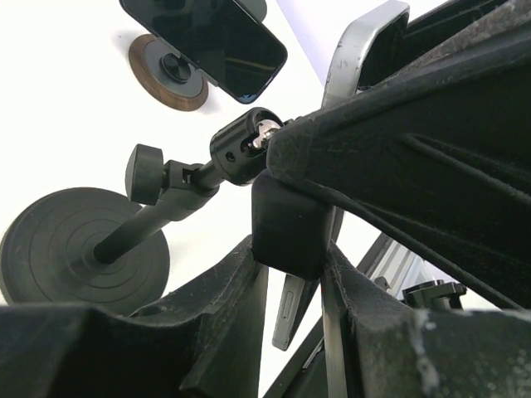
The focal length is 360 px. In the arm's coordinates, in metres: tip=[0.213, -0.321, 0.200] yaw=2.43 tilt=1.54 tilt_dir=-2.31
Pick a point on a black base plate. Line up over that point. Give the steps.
Black base plate: at (50, 269)
Where the gripper would land: (99, 333)
Gap right in the image ≈ -0.049 m
Gap up in the image ≈ 0.026 m
Image right, in the arm's axes = (cos(yaw), sin(yaw)) = (cos(2.43), sin(2.43)) = (-0.757, 0.653)
Image up, in the arm's axes = (-sin(yaw), cos(yaw)) = (-0.653, -0.757)
Move = gap right × image right + gap up × image up = -0.049 × (-0.757, 0.653) + 0.026 × (-0.653, -0.757) = (0.020, -0.052) m
Target = tip + move = (0.213, -0.321) + (0.020, -0.052) = (0.233, -0.373) m
Length of the move = √(0.020² + (-0.052)²) = 0.056 m
Lined up already (within 0.02 m)? 0.056 ≥ 0.02, so no
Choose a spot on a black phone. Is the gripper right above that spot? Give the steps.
Black phone: at (211, 29)
Where the gripper would land: (99, 333)
Gap right in the image ≈ -0.029 m (measured parallel to the ground, though from here the point appears right of the landing spot)
Gap up in the image ≈ 0.254 m
Image right, in the arm's axes = (cos(yaw), sin(yaw)) = (cos(2.43), sin(2.43)) = (-0.757, 0.653)
Image up, in the arm's axes = (-sin(yaw), cos(yaw)) = (-0.653, -0.757)
Move = gap right × image right + gap up × image up = -0.029 × (-0.757, 0.653) + 0.254 × (-0.653, -0.757) = (-0.144, -0.211) m
Target = tip + move = (0.213, -0.321) + (-0.144, -0.211) = (0.069, -0.532) m
Length of the move = √((-0.144)² + (-0.211)²) = 0.255 m
Lined up (within 0.02 m)? 0.255 ≥ 0.02, so no
